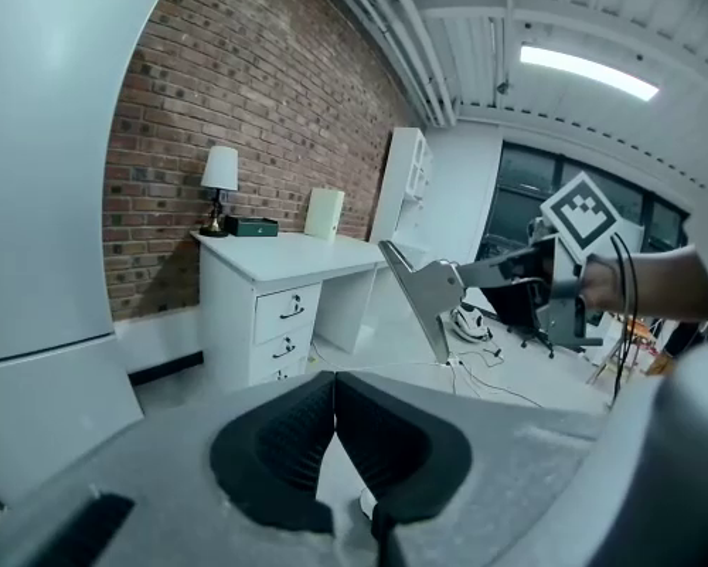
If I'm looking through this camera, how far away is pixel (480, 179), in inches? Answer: Roughly 101.5 in from the viewpoint.
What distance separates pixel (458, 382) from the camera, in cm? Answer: Looks like 144.3 cm.
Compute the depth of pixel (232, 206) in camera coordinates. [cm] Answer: Roughly 92.7 cm from the viewpoint.
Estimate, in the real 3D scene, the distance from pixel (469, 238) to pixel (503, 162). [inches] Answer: Around 50.1 in, point to point.
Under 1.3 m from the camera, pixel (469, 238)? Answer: no
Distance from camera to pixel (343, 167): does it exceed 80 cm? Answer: yes
